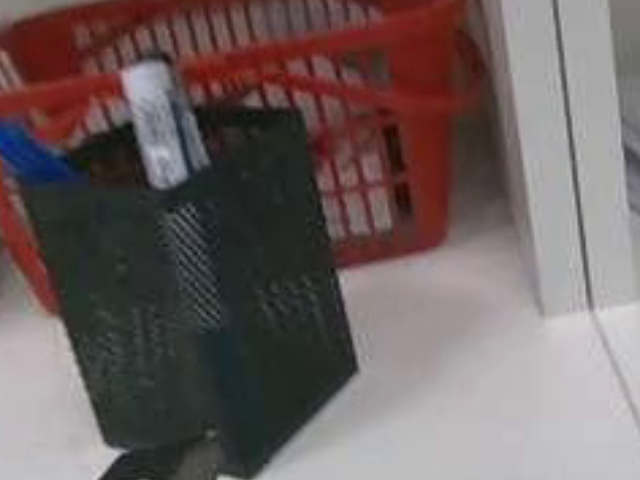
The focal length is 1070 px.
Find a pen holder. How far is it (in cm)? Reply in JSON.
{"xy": [199, 286], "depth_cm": 33.3}
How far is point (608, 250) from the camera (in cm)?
41.6
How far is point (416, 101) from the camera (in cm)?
44.6
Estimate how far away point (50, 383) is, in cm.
44.4
